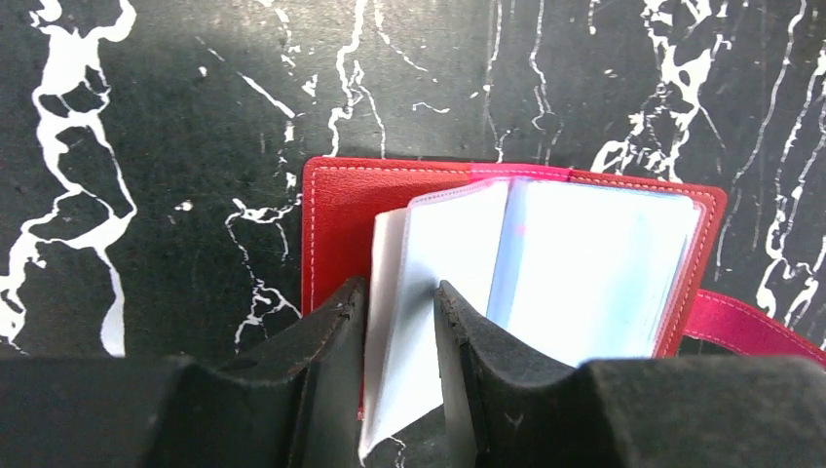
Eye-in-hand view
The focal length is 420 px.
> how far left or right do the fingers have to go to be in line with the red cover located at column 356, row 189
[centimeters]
1.4 cm left
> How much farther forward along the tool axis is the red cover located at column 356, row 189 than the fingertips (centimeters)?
2.0 cm
